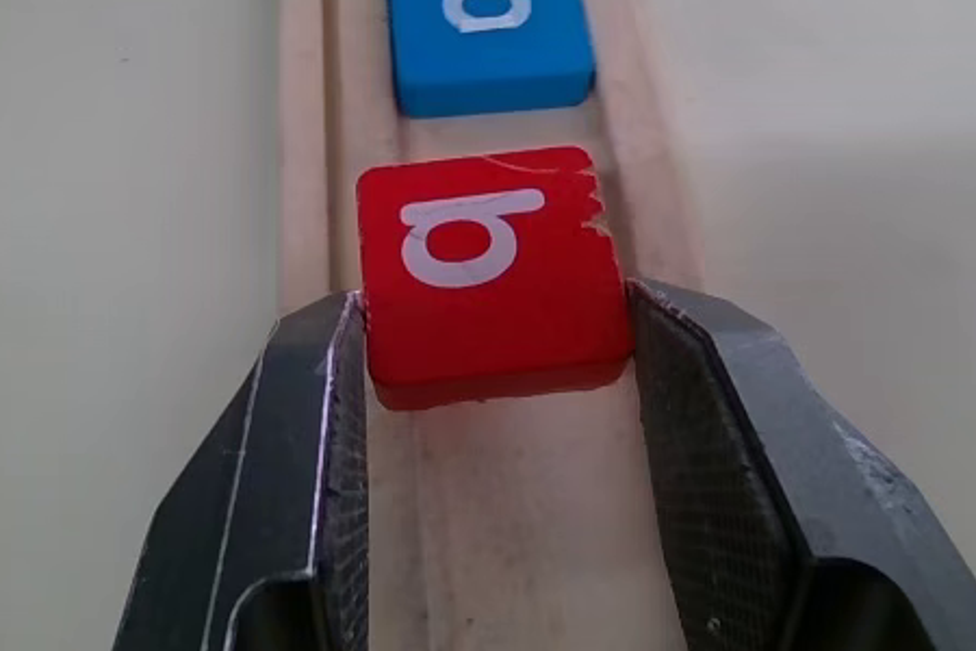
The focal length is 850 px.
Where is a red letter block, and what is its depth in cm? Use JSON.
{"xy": [486, 259], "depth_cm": 10.2}
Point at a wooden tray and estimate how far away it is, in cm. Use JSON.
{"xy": [521, 602], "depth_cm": 10.6}
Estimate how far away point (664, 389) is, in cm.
8.6
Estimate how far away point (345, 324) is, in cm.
9.2
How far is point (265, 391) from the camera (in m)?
0.07
